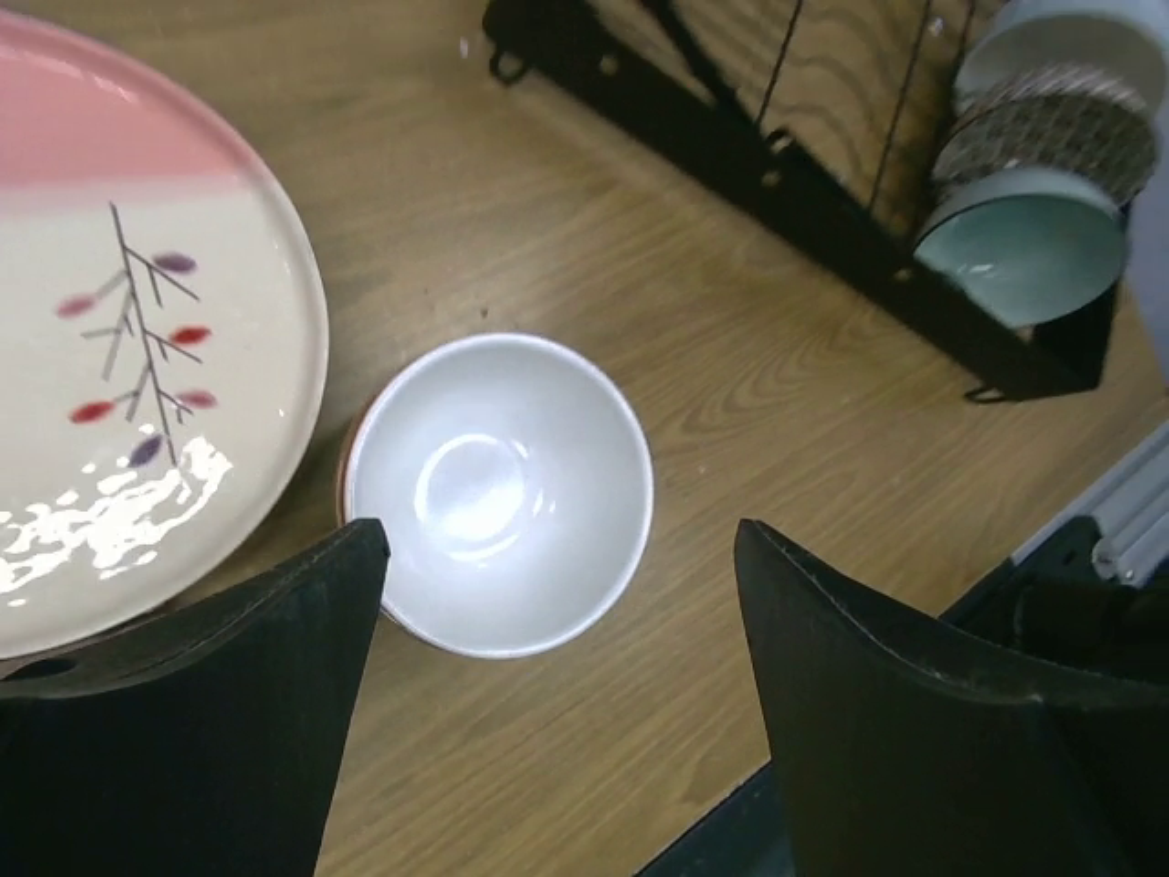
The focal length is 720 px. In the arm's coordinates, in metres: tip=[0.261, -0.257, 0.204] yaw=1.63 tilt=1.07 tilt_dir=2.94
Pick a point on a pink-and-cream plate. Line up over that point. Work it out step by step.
Pink-and-cream plate: at (130, 346)
Going straight down, the gripper lands at: (413, 540)
Gap right in the picture ≈ -0.100 m
Gap up in the picture ≈ 0.066 m
Picture right, in the arm's axes = (cos(yaw), sin(yaw)) = (cos(1.63), sin(1.63)) = (-0.059, 0.998)
Picture up, in the arm's axes = (-sin(yaw), cos(yaw)) = (-0.998, -0.059)
Move = gap right * picture right + gap up * picture up = -0.100 * (-0.059, 0.998) + 0.066 * (-0.998, -0.059) = (-0.060, -0.104) m
New position = tip + move = (0.261, -0.257) + (-0.060, -0.104) = (0.201, -0.361) m
Distance to move = sqrt((-0.060)^2 + (-0.104)^2) = 0.120 m
Already lined up (within 0.02 m)? 0.120 >= 0.02, so no
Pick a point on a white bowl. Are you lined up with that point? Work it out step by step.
White bowl: at (497, 488)
Going straight down, the gripper lands at: (413, 540)
Gap right in the picture ≈ 0.035 m
Gap up in the picture ≈ 0.022 m
Picture right, in the arm's axes = (cos(yaw), sin(yaw)) = (cos(1.63), sin(1.63)) = (-0.059, 0.998)
Picture up, in the arm's axes = (-sin(yaw), cos(yaw)) = (-0.998, -0.059)
Move = gap right * picture right + gap up * picture up = 0.035 * (-0.059, 0.998) + 0.022 * (-0.998, -0.059) = (-0.024, 0.034) m
New position = tip + move = (0.261, -0.257) + (-0.024, 0.034) = (0.237, -0.223) m
Distance to move = sqrt((-0.024)^2 + 0.034^2) = 0.042 m
Lined up (within 0.02 m)? 0.042 >= 0.02, so no
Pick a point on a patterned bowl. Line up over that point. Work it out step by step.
Patterned bowl: at (1051, 130)
Going straight down, the gripper lands at: (413, 540)
Gap right in the picture ≈ 0.326 m
Gap up in the picture ≈ 0.221 m
Picture right, in the arm's axes = (cos(yaw), sin(yaw)) = (cos(1.63), sin(1.63)) = (-0.059, 0.998)
Picture up, in the arm's axes = (-sin(yaw), cos(yaw)) = (-0.998, -0.059)
Move = gap right * picture right + gap up * picture up = 0.326 * (-0.059, 0.998) + 0.221 * (-0.998, -0.059) = (-0.240, 0.312) m
New position = tip + move = (0.261, -0.257) + (-0.240, 0.312) = (0.021, 0.055) m
Distance to move = sqrt((-0.240)^2 + 0.312^2) = 0.394 m
Already lined up (within 0.02 m)? 0.394 >= 0.02, so no
